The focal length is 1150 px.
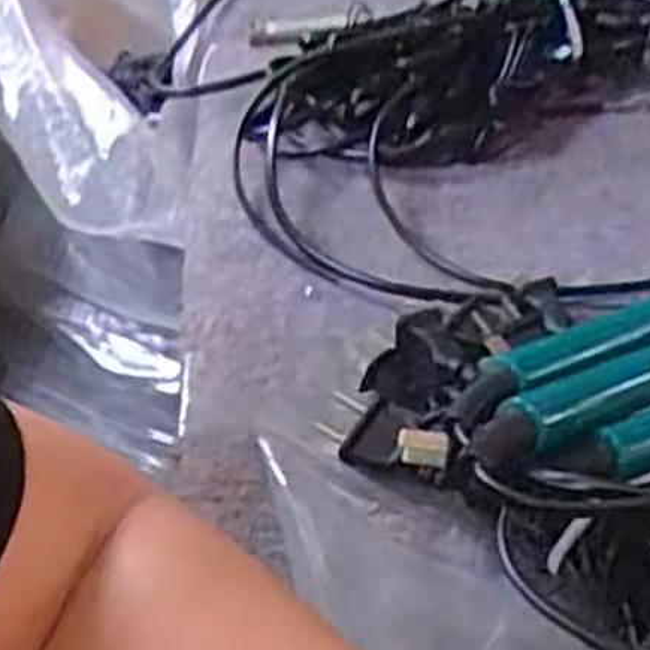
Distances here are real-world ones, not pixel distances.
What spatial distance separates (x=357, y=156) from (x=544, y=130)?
0.299 ft

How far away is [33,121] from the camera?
0.590 metres

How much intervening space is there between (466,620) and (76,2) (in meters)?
0.641

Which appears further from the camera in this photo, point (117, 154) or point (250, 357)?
point (117, 154)

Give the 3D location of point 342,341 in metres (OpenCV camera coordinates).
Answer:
(0.007, 0.007, 0.443)

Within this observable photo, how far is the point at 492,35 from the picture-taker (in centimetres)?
55.9

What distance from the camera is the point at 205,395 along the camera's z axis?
1.394ft

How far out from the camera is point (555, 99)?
559 mm

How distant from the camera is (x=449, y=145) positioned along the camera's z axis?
0.533 m

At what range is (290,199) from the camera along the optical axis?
517 millimetres

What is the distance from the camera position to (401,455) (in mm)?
367

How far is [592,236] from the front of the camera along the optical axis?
49.8 centimetres

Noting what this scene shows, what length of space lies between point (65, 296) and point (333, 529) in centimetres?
42.2

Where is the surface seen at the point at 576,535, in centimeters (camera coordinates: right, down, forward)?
(7.1, 5.9, 31.5)

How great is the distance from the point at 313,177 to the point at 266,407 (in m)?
0.153

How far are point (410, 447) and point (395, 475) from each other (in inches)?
0.62

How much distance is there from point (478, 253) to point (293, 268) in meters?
0.079

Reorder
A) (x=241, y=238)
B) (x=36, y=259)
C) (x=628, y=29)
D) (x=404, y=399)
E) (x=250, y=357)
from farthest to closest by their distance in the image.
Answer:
(x=36, y=259)
(x=628, y=29)
(x=241, y=238)
(x=250, y=357)
(x=404, y=399)

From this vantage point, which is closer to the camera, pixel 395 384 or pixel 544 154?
pixel 395 384

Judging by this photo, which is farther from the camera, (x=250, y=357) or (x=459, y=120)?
(x=459, y=120)

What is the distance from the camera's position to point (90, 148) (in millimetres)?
588

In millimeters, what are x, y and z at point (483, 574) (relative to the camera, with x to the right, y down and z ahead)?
(49, 77, 347)

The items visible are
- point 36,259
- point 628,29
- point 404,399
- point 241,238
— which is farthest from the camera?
point 36,259
